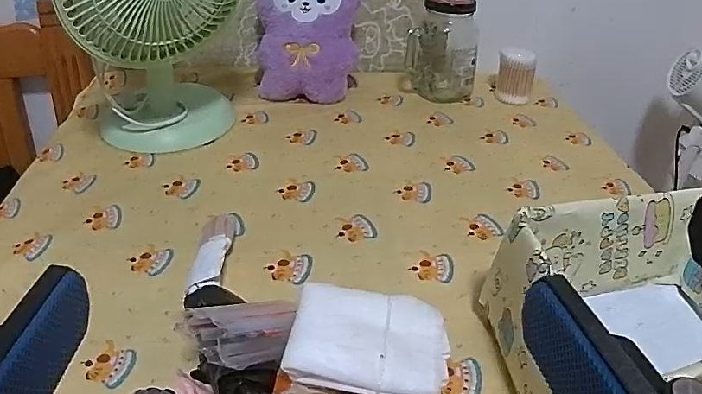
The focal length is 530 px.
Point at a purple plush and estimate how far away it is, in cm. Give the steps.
Pixel: (308, 26)
Edges: (260, 22), (354, 22)
Size in pixels = 354 - 260 = 94 px
Physical size ≈ 12.7 cm
Depth = focal length * physical size / size in pixels = 530 * 12.7 / 94 = 71.6 cm
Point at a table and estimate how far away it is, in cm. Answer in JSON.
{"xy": [383, 171], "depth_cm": 55.7}
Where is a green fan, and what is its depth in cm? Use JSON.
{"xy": [156, 26], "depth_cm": 50.0}
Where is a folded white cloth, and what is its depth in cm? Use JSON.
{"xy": [366, 342], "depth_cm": 27.2}
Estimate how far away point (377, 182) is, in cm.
53.7
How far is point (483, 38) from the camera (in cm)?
81.3
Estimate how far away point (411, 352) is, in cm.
27.0
